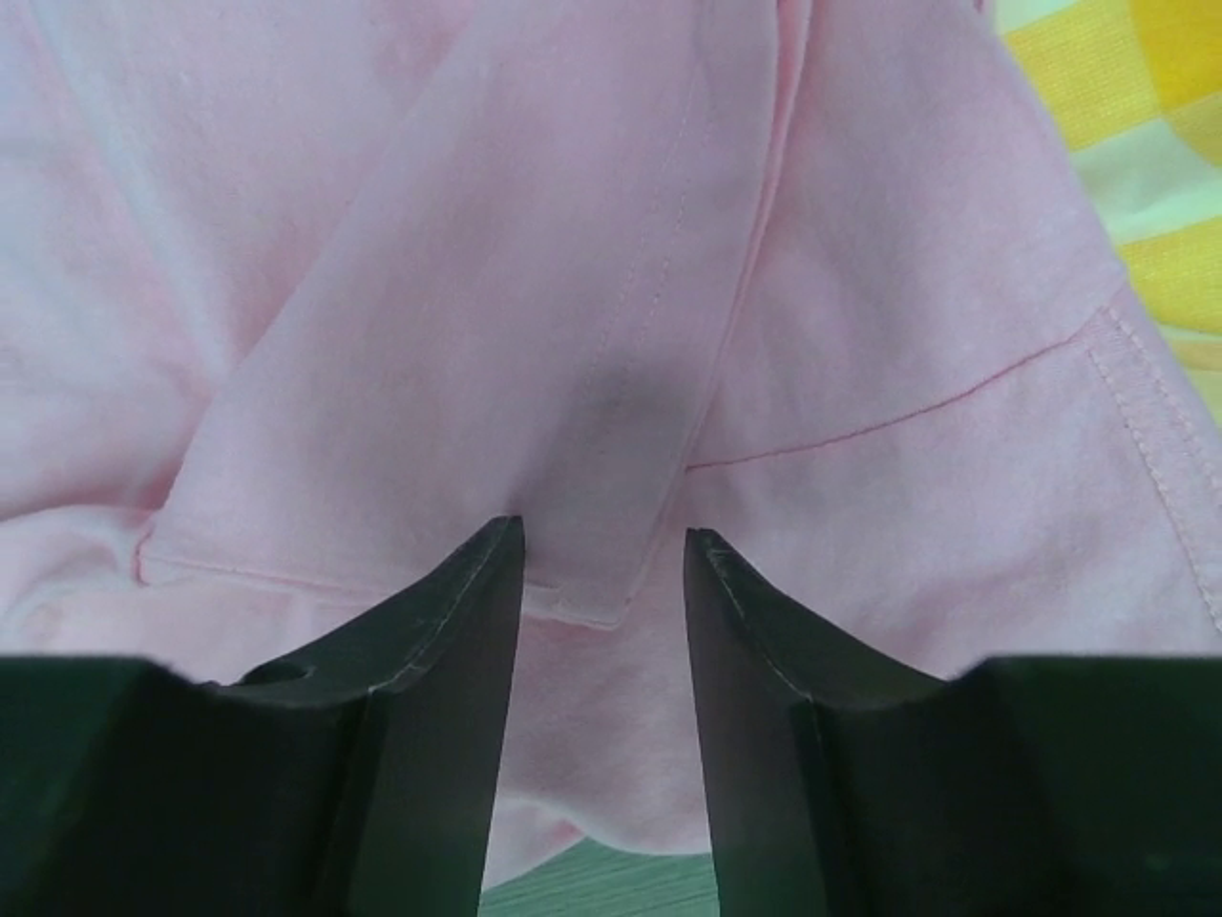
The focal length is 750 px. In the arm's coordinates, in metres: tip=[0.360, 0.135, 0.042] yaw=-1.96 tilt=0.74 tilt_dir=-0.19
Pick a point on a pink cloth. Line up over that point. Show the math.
Pink cloth: pixel (371, 277)
Spot straight below the gripper: (600, 547)
Offset right in the picture ≈ -0.042 m
Offset up in the picture ≈ 0.053 m
Picture right, in the arm's axes = (cos(yaw), sin(yaw)) = (cos(-1.96), sin(-1.96)) = (-0.379, -0.925)
Picture up, in the arm's axes = (-sin(yaw), cos(yaw)) = (0.925, -0.379)
Move = offset right × picture right + offset up × picture up = -0.042 × (-0.379, -0.925) + 0.053 × (0.925, -0.379) = (0.065, 0.019) m
Goal = tip + move = (0.360, 0.135) + (0.065, 0.019) = (0.425, 0.154) m
Distance to move = √(0.065² + 0.019²) = 0.068 m
Lined up before the move (within 0.02 m)? 0.068 ≥ 0.02, so no
